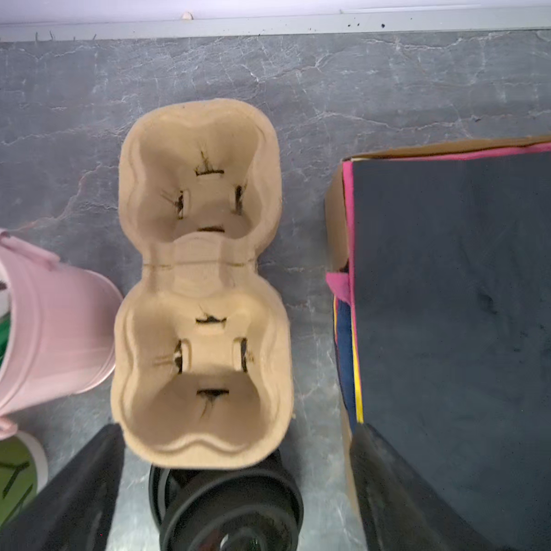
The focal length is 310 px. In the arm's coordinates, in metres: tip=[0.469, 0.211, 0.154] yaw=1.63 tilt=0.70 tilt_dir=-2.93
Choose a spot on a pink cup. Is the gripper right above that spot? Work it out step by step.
Pink cup: pixel (64, 299)
Going straight down, the gripper lands at: (254, 395)
Gap right in the picture: about -0.109 m
Gap up in the picture: about 0.051 m
Picture right, in the arm's axes = (cos(yaw), sin(yaw)) = (cos(1.63), sin(1.63)) = (-0.059, 0.998)
Picture up, in the arm's axes = (-sin(yaw), cos(yaw)) = (-0.998, -0.059)
Move = gap right * picture right + gap up * picture up = -0.109 * (-0.059, 0.998) + 0.051 * (-0.998, -0.059) = (-0.044, -0.112) m
Goal = tip + move = (0.469, 0.211) + (-0.044, -0.112) = (0.425, 0.099) m
Distance to move = sqrt((-0.044)^2 + (-0.112)^2) = 0.120 m
Lined up (within 0.02 m)? 0.120 >= 0.02, so no
